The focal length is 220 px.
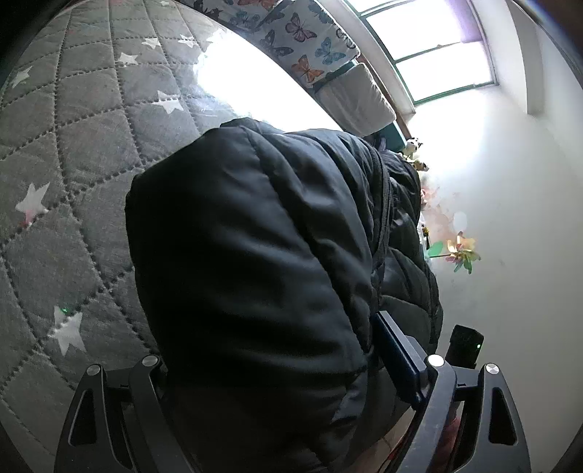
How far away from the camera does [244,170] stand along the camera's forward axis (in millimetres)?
70

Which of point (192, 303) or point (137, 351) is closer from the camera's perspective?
point (192, 303)

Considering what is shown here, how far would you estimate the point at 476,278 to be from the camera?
1295mm

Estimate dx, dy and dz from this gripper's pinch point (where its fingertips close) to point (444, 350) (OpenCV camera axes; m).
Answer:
(1.161, 0.719, 1.193)

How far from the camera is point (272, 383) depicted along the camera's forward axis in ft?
0.202

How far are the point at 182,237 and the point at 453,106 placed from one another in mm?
2982

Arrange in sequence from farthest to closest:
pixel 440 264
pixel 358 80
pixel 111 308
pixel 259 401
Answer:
1. pixel 440 264
2. pixel 358 80
3. pixel 111 308
4. pixel 259 401

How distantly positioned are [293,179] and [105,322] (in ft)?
0.447

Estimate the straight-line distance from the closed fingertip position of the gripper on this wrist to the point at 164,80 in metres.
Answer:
0.245

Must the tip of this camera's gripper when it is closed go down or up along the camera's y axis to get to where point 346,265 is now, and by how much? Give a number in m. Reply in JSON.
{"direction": "up", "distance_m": 0.030}

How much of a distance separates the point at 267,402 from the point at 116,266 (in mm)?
123

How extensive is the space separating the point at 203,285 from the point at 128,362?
10.7 cm

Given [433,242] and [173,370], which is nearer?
[173,370]

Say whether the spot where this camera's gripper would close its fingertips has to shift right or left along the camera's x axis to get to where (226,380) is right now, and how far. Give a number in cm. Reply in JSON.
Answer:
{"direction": "left", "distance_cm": 2.1}

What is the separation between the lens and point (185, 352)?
64 mm

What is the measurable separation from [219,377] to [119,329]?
0.095 metres

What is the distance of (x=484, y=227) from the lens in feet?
4.304

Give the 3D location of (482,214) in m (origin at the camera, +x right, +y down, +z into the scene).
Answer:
(1.544, -0.314, 1.338)

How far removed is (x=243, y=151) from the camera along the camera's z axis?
7.1 cm

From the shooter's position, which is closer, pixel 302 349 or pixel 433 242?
pixel 302 349

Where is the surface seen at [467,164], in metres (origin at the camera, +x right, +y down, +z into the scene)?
(1.604, -0.811, 1.496)

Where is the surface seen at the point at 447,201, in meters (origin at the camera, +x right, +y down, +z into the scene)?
(1.342, -0.444, 1.600)

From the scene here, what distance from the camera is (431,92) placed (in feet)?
5.916

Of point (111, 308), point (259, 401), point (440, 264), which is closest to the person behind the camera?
point (259, 401)

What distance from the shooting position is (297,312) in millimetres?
68

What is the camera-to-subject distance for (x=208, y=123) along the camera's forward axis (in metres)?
0.189

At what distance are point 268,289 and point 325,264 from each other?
0.085 feet
